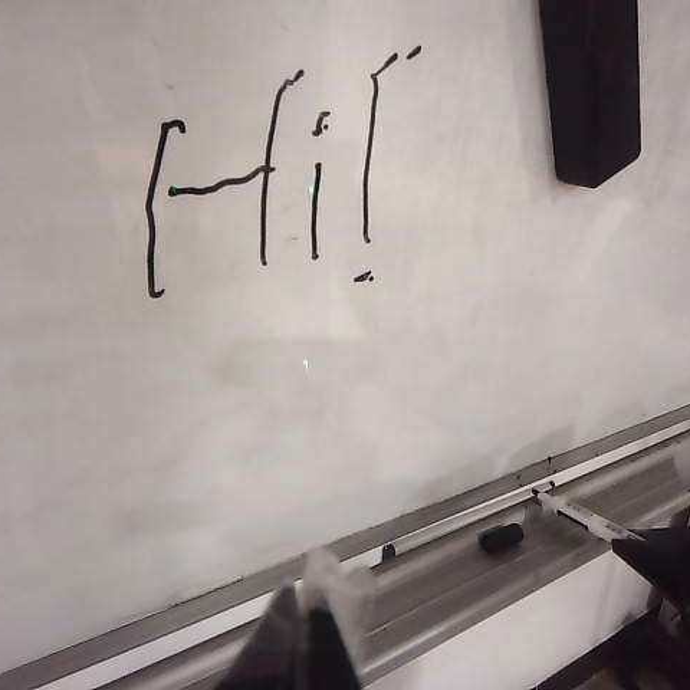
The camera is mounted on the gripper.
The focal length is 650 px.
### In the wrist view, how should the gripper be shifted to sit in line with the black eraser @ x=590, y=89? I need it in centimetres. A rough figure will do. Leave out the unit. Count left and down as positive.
[-13, -3]

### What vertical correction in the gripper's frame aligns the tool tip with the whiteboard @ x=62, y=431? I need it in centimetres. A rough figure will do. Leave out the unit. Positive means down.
9

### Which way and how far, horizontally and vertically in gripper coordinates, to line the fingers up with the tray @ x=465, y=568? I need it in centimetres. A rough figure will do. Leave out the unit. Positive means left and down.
[-8, 29]

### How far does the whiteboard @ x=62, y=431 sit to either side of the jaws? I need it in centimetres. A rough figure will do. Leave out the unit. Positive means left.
13

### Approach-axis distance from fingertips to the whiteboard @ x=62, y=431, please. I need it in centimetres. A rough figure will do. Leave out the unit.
17

